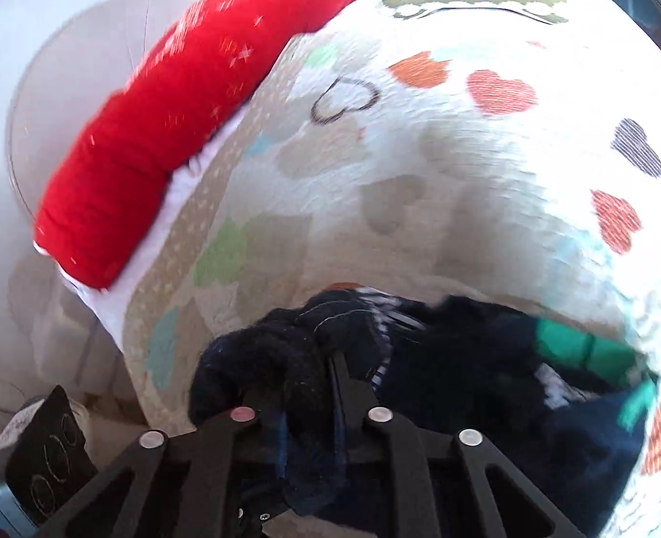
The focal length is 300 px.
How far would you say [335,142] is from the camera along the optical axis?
32.7cm

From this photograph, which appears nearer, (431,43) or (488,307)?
(488,307)

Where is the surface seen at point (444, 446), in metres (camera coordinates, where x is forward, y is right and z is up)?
(0.068, 0.033, -0.049)

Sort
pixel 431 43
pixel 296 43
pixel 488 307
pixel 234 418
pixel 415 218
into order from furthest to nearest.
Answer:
1. pixel 296 43
2. pixel 431 43
3. pixel 415 218
4. pixel 488 307
5. pixel 234 418

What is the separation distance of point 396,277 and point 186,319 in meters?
0.239

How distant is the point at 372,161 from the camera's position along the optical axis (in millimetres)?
289

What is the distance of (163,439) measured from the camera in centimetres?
6.1

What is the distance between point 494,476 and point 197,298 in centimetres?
32.9

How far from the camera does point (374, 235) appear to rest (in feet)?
0.826

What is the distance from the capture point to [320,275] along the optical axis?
25.9 cm

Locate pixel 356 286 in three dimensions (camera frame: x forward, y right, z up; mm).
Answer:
(237, 21, -14)

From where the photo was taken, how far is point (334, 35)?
1.591 ft

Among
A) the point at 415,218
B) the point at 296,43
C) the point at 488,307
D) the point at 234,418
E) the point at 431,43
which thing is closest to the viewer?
the point at 234,418

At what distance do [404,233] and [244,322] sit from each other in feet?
0.554

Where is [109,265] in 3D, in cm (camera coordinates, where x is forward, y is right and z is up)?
(41.1, -38.1, 1.0)

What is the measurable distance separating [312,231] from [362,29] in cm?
48.8

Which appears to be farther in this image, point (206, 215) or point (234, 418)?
point (206, 215)

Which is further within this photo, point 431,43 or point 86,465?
point 431,43

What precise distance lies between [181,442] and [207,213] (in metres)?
0.364

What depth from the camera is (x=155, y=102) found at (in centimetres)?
38.9

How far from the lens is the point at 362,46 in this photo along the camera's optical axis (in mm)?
419

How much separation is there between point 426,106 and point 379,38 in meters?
0.262

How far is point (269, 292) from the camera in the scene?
27.7 cm
